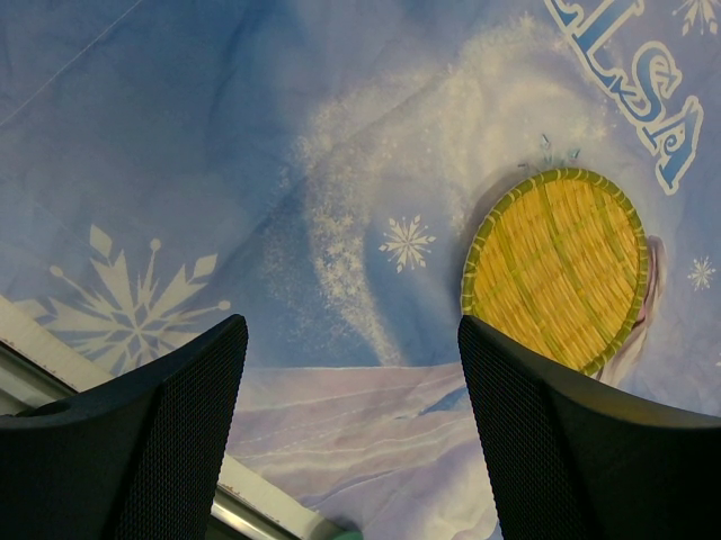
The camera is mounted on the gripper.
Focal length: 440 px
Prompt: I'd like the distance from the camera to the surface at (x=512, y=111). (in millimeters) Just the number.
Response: 328

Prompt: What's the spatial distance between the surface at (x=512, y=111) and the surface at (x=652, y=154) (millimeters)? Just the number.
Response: 147

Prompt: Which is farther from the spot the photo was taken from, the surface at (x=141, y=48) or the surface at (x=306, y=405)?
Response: surface at (x=306, y=405)

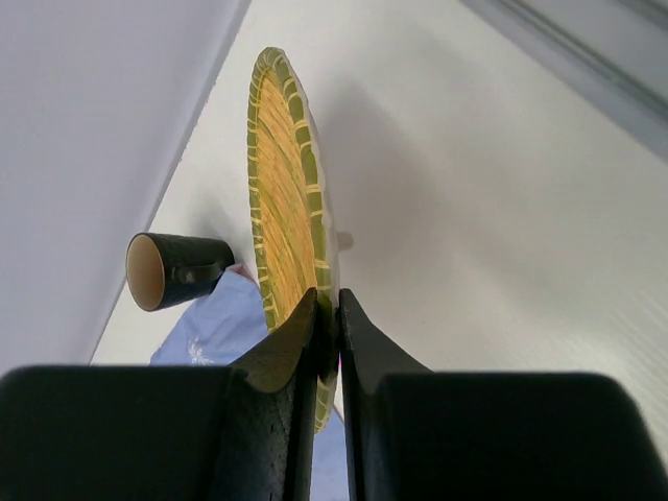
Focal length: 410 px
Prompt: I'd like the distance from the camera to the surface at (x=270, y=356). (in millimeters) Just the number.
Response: 87

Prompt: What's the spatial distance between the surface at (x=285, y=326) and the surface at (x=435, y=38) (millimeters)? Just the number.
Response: 226

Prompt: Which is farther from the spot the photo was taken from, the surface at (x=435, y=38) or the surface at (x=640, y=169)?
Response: surface at (x=435, y=38)

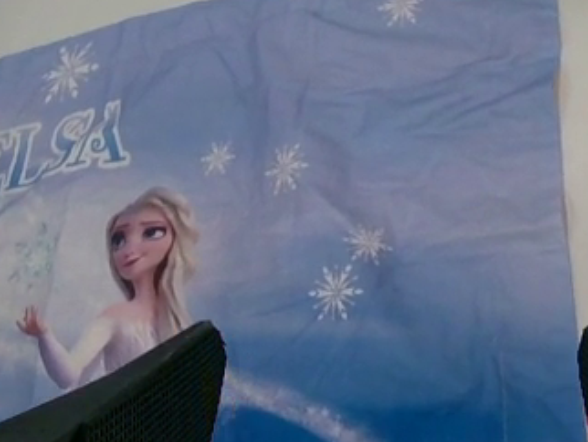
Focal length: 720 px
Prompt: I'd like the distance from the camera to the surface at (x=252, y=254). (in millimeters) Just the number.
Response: 566

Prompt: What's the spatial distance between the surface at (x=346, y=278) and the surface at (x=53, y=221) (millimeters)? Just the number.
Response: 325

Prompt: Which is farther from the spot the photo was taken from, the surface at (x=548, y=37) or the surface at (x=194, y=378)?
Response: surface at (x=548, y=37)

